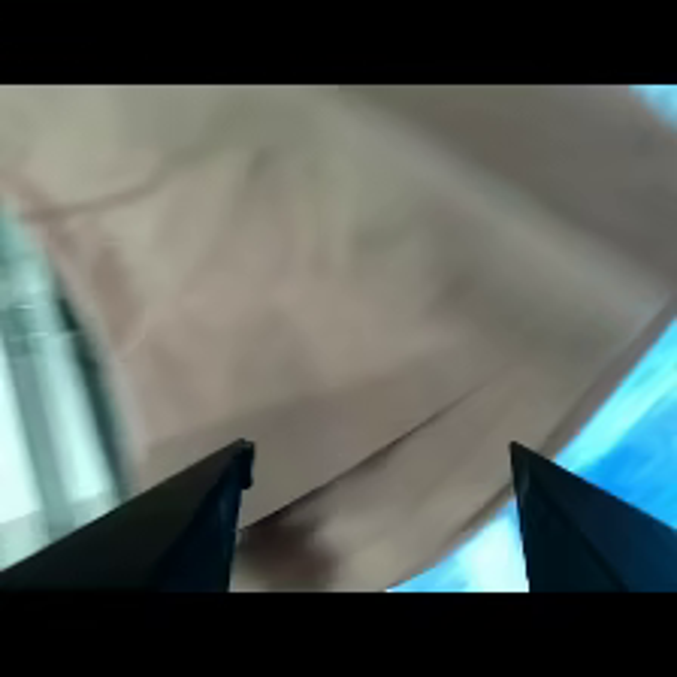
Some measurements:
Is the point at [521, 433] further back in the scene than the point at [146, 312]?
no
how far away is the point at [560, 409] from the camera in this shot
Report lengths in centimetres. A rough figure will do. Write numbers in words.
twenty-six centimetres
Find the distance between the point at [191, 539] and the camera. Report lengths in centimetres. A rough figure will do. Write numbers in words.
thirteen centimetres
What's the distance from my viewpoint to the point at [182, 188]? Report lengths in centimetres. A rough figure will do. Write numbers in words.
thirty-seven centimetres
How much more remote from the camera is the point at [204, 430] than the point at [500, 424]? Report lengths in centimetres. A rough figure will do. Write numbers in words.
eight centimetres
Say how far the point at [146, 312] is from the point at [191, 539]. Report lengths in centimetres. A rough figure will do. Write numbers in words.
twenty-seven centimetres
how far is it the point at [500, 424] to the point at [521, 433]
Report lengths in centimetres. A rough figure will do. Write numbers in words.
one centimetre
